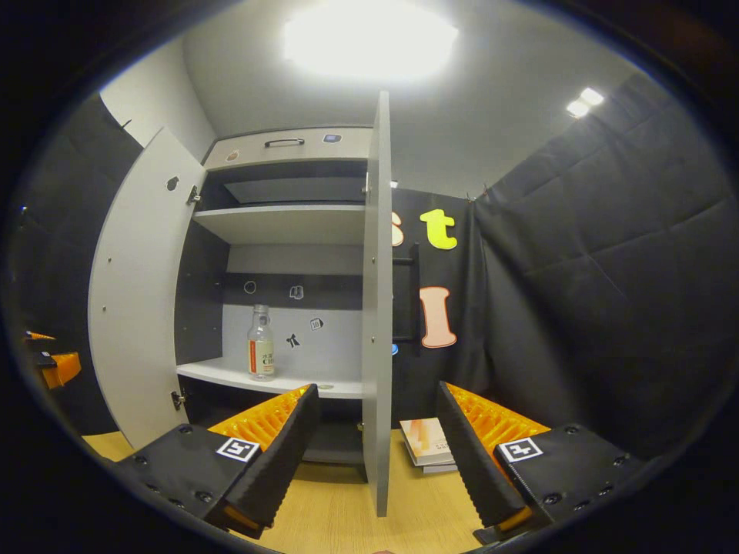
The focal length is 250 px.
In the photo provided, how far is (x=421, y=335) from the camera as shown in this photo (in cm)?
99.5

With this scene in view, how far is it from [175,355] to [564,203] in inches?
54.02

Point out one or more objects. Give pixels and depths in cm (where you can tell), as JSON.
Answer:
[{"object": "table", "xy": [339, 515]}, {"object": "book", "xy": [429, 444], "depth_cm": 51.7}]

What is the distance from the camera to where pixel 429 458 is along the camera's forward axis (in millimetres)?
455

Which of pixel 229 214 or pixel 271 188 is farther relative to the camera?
pixel 271 188

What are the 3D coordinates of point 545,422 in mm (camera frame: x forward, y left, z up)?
(592, -664, -624)

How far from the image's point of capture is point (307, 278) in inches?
32.84

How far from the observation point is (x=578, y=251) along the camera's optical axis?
617mm

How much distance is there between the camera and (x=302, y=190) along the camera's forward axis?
81.2 centimetres

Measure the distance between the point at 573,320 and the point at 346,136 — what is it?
41.00 inches

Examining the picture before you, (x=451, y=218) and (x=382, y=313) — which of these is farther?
(x=451, y=218)

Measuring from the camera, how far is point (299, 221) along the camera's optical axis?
26.59 inches

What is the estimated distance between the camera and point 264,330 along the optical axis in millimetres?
564

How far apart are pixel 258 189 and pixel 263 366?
0.67m

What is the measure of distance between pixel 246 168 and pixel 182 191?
0.23m

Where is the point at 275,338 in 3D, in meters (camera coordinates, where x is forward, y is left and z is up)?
(0.770, 0.320, -0.237)

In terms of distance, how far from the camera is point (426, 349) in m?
0.99

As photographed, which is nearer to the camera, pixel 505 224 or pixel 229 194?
pixel 229 194
